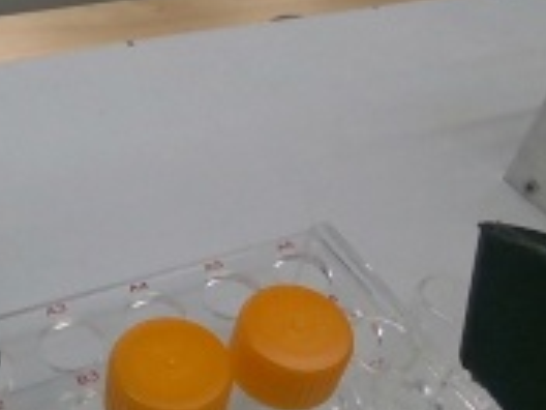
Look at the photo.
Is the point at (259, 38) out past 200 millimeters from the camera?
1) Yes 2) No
1
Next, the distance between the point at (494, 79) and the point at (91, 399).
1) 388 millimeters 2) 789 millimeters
1
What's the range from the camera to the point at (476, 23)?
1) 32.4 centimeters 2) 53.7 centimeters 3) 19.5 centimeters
2
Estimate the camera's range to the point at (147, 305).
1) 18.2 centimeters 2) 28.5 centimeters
1
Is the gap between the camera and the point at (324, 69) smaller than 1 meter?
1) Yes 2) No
1
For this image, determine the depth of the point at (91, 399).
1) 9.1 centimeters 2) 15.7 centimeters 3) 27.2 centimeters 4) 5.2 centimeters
2
